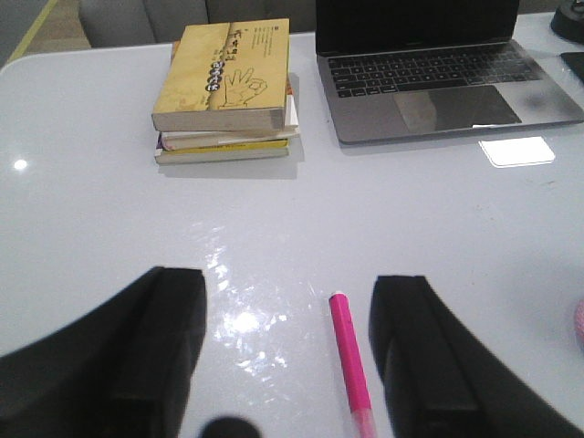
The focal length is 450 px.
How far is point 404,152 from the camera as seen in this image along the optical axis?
52.0 cm

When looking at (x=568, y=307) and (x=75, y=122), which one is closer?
(x=568, y=307)

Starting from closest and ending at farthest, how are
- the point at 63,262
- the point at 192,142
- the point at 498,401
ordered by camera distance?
the point at 498,401
the point at 63,262
the point at 192,142

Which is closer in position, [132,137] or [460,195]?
[460,195]

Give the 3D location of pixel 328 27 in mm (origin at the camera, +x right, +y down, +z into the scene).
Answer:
(52, -245, 644)

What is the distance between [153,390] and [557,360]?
361mm

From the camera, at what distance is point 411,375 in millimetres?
79

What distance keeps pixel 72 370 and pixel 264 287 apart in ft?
1.09

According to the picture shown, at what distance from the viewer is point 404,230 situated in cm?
43.9

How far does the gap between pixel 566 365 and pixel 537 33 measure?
1.848 ft

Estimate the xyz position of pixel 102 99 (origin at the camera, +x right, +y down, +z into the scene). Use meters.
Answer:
(-0.260, -0.136, 0.617)

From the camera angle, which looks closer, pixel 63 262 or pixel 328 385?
pixel 328 385

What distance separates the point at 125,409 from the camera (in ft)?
0.25

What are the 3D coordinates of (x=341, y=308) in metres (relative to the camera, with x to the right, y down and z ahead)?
(0.040, 0.089, 0.363)

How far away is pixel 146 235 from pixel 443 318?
1.290 feet

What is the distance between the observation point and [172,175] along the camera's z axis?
50.6 cm

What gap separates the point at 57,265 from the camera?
42.3 centimetres

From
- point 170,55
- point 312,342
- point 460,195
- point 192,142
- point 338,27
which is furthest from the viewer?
point 170,55

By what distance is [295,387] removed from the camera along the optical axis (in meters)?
0.34

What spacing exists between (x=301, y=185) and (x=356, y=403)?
236 millimetres

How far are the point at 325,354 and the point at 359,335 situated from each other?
3.2 cm

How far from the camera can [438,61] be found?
63.9cm

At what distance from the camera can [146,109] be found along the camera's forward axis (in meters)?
0.60
